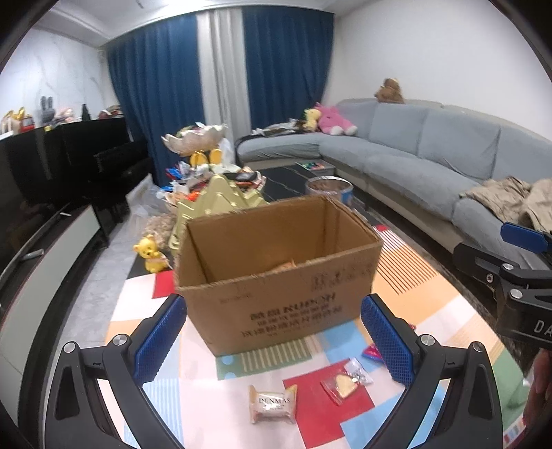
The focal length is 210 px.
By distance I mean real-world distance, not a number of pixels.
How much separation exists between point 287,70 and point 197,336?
290.1cm

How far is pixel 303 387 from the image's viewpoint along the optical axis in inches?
8.63

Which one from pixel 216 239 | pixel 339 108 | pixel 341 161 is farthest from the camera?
pixel 339 108

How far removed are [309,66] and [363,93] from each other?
2.563ft

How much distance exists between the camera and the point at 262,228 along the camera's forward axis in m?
0.335

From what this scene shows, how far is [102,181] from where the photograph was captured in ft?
4.323

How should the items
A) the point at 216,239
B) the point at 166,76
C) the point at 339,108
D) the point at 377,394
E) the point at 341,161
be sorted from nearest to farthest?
the point at 377,394, the point at 216,239, the point at 341,161, the point at 166,76, the point at 339,108

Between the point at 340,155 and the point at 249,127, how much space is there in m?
1.407

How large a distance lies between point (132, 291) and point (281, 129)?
79.59 inches

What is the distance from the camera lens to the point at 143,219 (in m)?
0.454

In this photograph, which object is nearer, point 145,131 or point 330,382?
point 330,382

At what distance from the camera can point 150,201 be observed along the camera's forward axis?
0.520 meters

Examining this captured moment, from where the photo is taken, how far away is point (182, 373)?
0.787 ft

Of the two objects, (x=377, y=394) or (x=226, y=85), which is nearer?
(x=377, y=394)

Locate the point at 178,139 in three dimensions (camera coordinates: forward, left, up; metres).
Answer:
(0.477, 0.248, 0.249)

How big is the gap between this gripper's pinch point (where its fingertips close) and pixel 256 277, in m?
0.065

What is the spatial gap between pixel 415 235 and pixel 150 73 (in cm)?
306.5

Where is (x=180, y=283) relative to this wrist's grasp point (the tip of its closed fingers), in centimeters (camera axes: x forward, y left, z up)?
(7.2, 9.6, -1.6)

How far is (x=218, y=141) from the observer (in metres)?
0.551

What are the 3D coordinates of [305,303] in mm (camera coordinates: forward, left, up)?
(233, -37, -79)

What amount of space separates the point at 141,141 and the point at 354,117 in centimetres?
249.6

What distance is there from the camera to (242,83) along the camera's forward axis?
2091 mm

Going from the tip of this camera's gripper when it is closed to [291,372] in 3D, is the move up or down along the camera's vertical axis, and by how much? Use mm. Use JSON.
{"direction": "down", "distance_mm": 148}

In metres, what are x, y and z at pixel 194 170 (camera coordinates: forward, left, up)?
(0.879, 0.355, 0.288)

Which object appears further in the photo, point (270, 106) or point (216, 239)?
point (270, 106)

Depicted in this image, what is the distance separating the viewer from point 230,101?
2173 mm

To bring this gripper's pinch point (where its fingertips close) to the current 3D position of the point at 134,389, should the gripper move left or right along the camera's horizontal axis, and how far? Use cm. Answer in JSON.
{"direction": "left", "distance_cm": 4.2}
